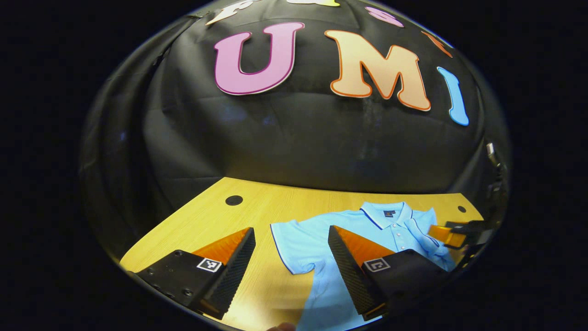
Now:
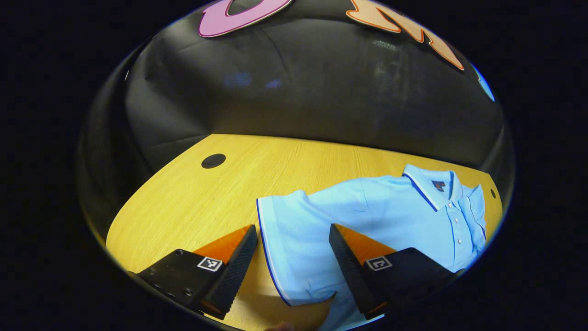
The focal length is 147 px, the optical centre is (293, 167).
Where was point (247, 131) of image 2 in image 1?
[255, 178]
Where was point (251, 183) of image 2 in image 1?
[264, 216]
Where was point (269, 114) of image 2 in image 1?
[272, 168]
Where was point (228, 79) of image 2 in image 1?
[242, 139]
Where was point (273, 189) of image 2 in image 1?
[278, 220]
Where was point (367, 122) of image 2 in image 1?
[339, 174]
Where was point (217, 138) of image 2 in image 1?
[230, 181]
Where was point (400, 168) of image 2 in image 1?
[359, 204]
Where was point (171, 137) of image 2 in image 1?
[188, 174]
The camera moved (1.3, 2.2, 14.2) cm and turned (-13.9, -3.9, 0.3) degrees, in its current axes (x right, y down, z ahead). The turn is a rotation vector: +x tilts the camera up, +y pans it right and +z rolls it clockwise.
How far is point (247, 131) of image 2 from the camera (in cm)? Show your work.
Same point in image 1: (255, 178)
Lens distortion: too large to triangulate
Estimated depth ≈ 31.7 cm
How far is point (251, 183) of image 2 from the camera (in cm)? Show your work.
Same point in image 1: (264, 216)
Lens distortion: too large to triangulate
Estimated depth ≈ 18.8 cm
